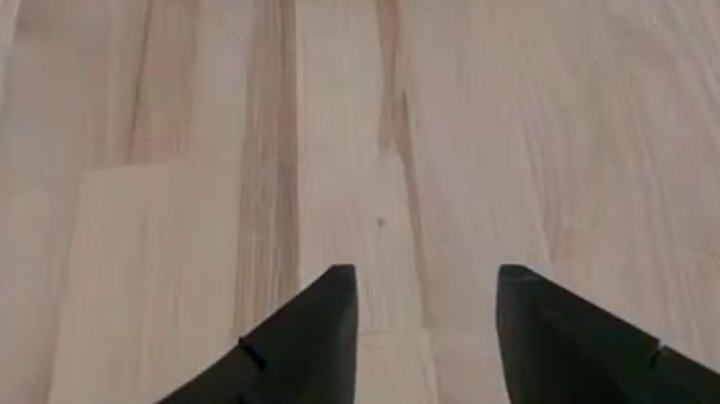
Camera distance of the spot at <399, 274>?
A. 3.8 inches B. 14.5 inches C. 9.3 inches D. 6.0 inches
C
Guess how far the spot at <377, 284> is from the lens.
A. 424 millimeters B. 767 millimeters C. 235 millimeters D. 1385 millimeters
C
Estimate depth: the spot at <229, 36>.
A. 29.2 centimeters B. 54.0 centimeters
A
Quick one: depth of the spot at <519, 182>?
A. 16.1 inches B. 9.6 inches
B
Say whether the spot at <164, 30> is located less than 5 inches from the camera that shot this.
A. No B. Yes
A
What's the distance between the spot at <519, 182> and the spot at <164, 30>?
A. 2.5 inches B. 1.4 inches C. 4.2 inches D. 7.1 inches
D
